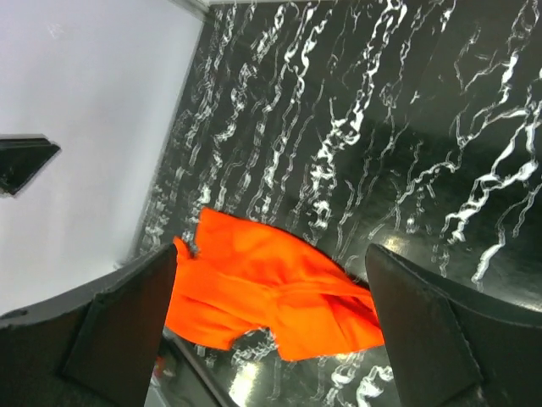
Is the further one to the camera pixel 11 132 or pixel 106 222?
pixel 106 222

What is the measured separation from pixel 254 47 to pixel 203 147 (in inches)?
9.25

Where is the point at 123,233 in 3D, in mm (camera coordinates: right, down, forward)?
(-429, 75, 937)

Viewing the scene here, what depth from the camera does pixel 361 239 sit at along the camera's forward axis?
1.516 ft

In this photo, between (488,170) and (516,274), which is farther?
(488,170)

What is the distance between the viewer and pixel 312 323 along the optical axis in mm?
460

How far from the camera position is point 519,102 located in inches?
14.01

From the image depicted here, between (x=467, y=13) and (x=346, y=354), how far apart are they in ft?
1.524

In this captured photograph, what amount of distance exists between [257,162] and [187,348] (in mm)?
416

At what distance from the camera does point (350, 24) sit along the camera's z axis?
0.515m

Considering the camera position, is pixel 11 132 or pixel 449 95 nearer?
pixel 449 95

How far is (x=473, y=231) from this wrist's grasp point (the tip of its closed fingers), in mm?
317

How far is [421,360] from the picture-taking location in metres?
0.096

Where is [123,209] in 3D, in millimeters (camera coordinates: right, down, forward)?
(-415, 5, 907)

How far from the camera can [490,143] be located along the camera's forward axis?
370mm

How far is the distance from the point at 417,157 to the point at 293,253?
0.740 ft

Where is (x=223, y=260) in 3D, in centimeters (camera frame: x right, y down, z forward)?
(-9.5, 9.9, 61.5)

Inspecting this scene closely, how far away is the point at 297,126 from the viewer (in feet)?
1.851

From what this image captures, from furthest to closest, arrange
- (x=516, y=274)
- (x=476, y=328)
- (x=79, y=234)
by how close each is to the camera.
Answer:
1. (x=79, y=234)
2. (x=516, y=274)
3. (x=476, y=328)

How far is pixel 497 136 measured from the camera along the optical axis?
366 mm

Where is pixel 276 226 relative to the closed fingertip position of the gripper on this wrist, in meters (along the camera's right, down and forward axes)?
(0.005, 0.014, 0.420)

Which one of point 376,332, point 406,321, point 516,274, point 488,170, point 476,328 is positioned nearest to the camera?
point 476,328

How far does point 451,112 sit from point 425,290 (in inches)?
14.99

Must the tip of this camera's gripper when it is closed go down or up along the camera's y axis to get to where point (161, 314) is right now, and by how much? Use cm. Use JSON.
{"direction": "down", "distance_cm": 2.2}

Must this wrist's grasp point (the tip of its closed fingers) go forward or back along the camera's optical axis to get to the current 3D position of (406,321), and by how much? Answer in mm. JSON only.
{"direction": "back", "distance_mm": 43}

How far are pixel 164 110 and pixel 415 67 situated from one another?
64.8 cm

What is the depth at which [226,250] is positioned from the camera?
0.617 metres
